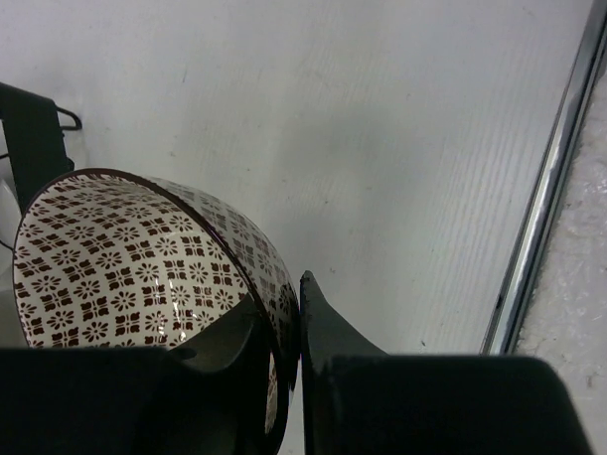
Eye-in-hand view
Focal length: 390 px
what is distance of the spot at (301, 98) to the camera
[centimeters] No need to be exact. 29cm
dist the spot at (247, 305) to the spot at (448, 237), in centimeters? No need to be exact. 20cm
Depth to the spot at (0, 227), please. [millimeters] 324mm
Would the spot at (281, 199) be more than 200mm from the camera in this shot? yes
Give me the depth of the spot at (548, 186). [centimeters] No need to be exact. 25cm
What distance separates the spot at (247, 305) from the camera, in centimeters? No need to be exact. 11cm
